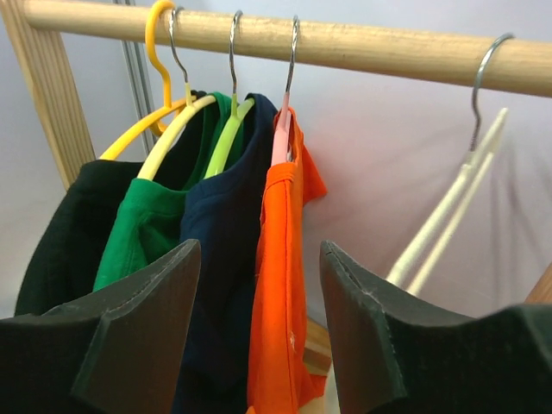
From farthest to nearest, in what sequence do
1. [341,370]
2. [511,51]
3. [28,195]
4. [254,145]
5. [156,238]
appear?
1. [28,195]
2. [254,145]
3. [156,238]
4. [511,51]
5. [341,370]

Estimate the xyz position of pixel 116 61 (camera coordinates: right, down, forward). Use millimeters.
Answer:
(-331, -301, 699)

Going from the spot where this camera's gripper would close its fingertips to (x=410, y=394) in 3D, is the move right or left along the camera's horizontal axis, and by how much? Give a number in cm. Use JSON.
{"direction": "right", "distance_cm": 3.1}

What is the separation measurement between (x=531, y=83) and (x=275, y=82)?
1.312 feet

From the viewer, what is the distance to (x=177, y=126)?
28.0 cm

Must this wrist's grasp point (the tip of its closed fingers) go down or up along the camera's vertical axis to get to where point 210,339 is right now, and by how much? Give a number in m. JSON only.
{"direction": "down", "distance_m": 0.064}

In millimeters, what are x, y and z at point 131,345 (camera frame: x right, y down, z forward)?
(-33, 33, 78)

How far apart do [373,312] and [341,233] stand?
0.520m

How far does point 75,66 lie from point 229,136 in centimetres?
55.5

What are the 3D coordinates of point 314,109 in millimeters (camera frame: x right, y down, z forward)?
(62, -146, 511)

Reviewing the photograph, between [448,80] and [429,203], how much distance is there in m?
0.287

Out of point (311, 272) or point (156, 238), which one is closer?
point (156, 238)

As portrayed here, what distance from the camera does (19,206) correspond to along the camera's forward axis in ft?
2.183

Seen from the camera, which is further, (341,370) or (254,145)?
(254,145)

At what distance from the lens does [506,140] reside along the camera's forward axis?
369 millimetres

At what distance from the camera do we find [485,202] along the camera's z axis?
0.410 meters

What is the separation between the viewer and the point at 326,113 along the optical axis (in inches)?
19.69

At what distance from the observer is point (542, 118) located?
341 mm

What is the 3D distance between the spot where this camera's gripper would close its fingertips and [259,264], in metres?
0.073

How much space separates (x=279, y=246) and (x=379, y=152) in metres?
0.325

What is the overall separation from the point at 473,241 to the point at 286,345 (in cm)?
37.1

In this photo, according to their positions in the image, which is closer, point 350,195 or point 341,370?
point 341,370

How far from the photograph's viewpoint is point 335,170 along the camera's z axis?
1.752 ft

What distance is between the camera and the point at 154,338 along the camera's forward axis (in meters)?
0.093

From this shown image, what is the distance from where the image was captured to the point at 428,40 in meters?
0.197

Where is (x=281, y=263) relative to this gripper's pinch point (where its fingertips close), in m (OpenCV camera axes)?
(0.011, 0.014, 0.044)

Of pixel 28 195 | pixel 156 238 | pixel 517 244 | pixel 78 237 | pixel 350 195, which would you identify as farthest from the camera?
pixel 28 195
